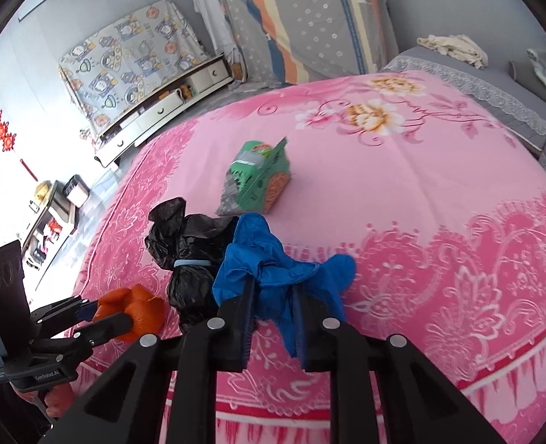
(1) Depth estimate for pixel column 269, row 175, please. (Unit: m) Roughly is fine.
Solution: 0.18 m
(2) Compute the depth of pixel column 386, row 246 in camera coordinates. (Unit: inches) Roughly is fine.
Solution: 6 in
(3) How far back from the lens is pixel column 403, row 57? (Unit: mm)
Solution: 785 mm
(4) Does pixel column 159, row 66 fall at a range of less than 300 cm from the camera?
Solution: yep
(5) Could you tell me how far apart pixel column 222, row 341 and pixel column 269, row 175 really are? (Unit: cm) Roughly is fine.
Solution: 14 cm
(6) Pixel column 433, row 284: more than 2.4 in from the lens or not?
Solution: yep
